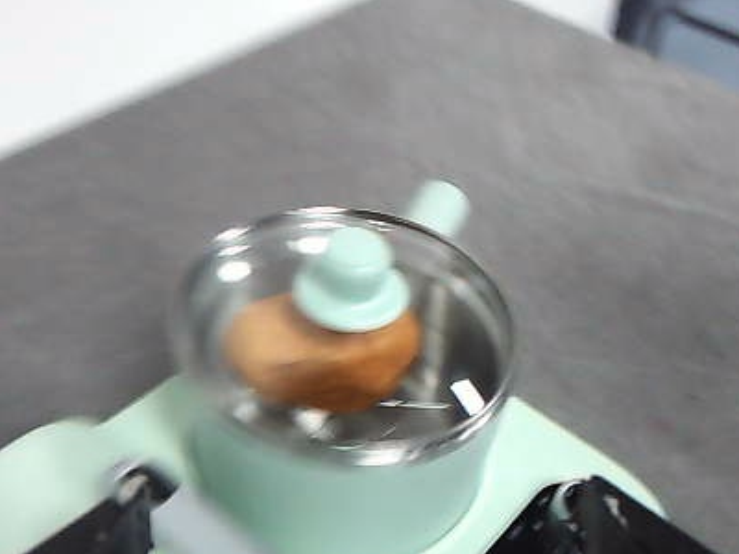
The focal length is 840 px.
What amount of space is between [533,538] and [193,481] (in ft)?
0.545

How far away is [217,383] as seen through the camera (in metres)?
0.354

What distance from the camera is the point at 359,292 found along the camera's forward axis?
1.181 ft

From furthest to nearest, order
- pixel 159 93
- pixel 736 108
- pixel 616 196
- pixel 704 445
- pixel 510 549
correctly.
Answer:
1. pixel 736 108
2. pixel 159 93
3. pixel 616 196
4. pixel 704 445
5. pixel 510 549

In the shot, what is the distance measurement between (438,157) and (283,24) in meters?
0.263

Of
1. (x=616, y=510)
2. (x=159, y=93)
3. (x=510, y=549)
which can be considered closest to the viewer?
(x=616, y=510)

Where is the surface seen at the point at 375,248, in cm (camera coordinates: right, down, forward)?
(0.3, -1.2, 36.1)

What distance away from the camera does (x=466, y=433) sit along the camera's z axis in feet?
1.142

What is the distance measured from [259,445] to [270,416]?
16mm

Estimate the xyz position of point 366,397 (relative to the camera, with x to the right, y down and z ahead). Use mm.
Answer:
(-1, 56, 386)

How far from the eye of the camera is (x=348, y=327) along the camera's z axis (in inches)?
14.35

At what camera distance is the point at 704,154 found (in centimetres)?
79.1

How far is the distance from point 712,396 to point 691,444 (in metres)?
0.050

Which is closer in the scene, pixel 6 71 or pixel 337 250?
pixel 337 250

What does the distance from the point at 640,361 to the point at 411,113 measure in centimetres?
33.6

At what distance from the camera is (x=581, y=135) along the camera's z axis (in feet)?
2.614

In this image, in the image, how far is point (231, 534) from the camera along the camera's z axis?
0.315 meters

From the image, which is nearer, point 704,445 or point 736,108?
point 704,445

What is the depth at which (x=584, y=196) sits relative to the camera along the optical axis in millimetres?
724

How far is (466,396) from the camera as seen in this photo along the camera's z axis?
0.380 metres

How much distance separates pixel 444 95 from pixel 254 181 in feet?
0.777

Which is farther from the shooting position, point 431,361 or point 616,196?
point 616,196

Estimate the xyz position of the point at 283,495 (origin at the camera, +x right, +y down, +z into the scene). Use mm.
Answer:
(-36, 93, 353)
